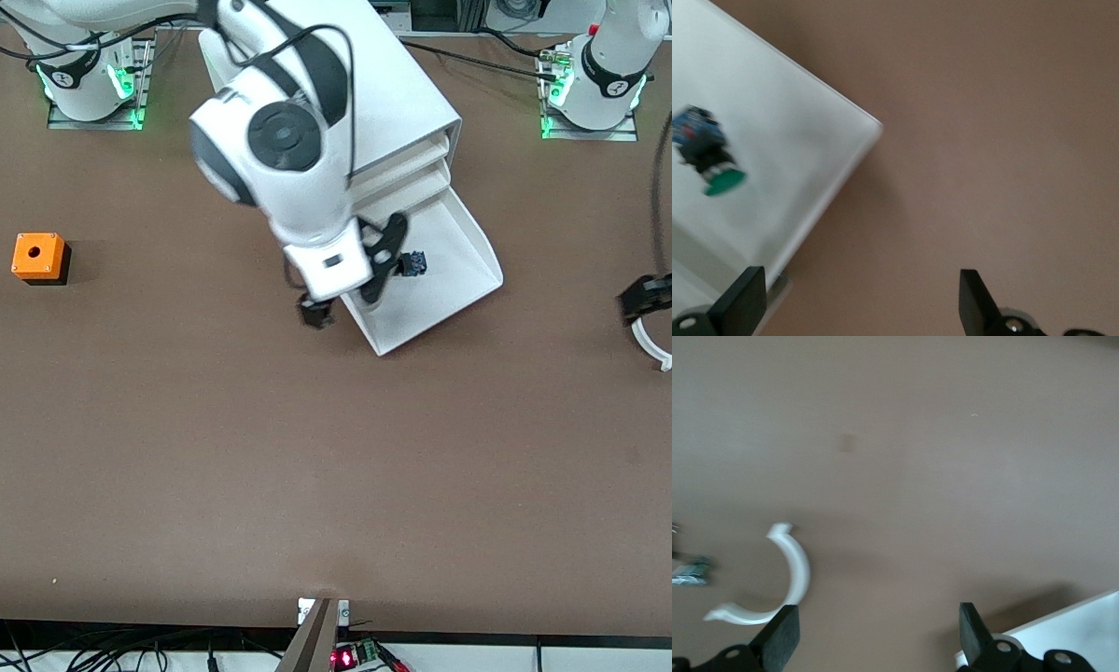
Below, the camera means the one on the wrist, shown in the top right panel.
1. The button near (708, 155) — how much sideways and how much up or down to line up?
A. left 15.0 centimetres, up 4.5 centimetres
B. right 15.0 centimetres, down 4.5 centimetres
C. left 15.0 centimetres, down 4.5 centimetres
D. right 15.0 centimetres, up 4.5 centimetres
A.
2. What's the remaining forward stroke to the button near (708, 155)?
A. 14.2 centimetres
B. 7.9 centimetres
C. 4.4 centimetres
A.
